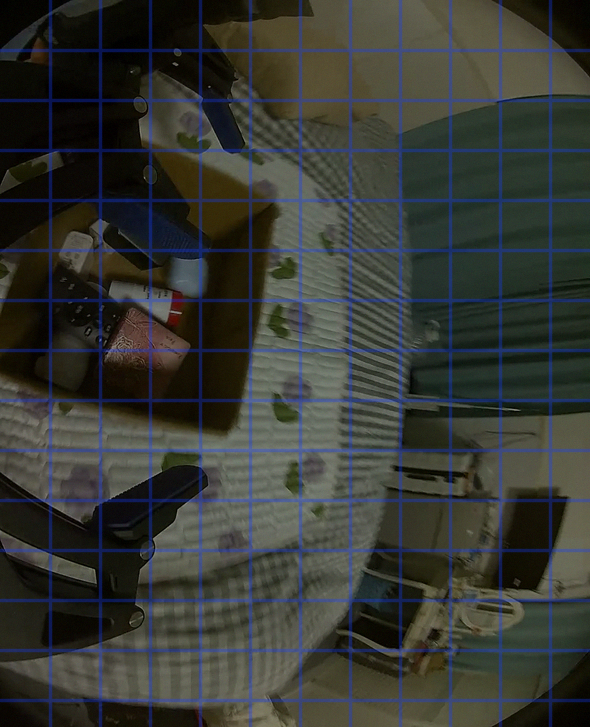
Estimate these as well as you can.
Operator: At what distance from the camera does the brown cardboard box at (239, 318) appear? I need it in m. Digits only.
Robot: 0.236
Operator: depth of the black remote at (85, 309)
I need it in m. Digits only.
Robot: 0.182
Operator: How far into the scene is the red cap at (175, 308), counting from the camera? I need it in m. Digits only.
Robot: 0.254
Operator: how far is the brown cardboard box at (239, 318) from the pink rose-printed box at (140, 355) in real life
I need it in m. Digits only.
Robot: 0.093
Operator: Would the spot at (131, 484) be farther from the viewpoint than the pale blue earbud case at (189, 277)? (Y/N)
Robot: N
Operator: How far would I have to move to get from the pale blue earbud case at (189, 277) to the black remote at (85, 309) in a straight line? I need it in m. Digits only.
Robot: 0.119
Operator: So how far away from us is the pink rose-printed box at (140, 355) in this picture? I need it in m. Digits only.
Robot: 0.217
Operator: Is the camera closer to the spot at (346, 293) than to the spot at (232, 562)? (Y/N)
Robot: N
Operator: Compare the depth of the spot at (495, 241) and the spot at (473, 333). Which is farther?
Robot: spot at (473, 333)
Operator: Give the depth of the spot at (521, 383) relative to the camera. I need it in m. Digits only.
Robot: 1.521
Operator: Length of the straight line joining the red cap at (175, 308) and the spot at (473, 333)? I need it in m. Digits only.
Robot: 2.296
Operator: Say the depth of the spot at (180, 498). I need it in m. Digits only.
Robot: 0.087
